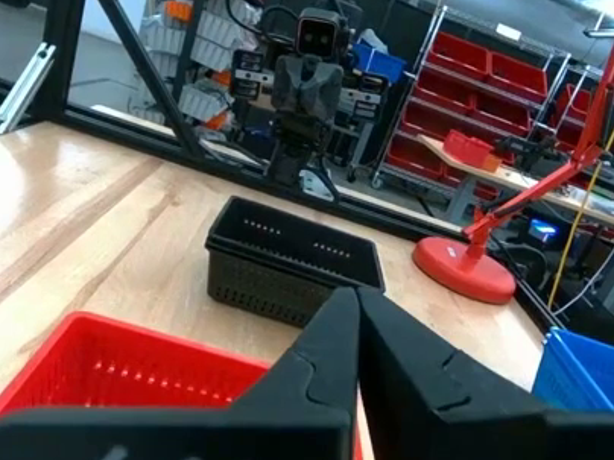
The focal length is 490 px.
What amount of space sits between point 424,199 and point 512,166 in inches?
37.80

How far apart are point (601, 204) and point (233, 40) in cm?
207.6

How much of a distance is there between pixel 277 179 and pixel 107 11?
0.32m

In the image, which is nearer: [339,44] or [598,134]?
[339,44]

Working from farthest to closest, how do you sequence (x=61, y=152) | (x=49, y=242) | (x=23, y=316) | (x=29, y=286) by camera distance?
(x=61, y=152) → (x=49, y=242) → (x=29, y=286) → (x=23, y=316)

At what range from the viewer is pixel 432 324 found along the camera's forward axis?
53.6 cm

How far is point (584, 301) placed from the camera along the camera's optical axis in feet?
9.44

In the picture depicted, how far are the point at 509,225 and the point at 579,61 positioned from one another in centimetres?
178.2

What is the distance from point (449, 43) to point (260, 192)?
3.79m

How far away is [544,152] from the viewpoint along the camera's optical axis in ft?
10.33

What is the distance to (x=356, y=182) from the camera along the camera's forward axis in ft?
12.66

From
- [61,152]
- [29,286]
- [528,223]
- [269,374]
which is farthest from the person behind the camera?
[528,223]

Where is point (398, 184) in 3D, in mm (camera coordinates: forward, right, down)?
(3989, 741, -367)

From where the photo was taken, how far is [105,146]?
694 millimetres

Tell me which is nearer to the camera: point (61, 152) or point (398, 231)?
point (61, 152)

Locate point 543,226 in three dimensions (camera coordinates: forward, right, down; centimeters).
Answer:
(345.0, 165.3, -2.1)

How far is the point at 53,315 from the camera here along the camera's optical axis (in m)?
0.34

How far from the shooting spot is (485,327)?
57.4 centimetres

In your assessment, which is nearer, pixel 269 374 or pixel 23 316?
pixel 269 374

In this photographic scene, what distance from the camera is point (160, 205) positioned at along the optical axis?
57.1 centimetres

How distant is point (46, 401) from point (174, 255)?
0.26 meters

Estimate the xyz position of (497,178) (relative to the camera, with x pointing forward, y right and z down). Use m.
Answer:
(2.407, 0.930, -0.252)

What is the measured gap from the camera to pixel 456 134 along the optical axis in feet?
8.29
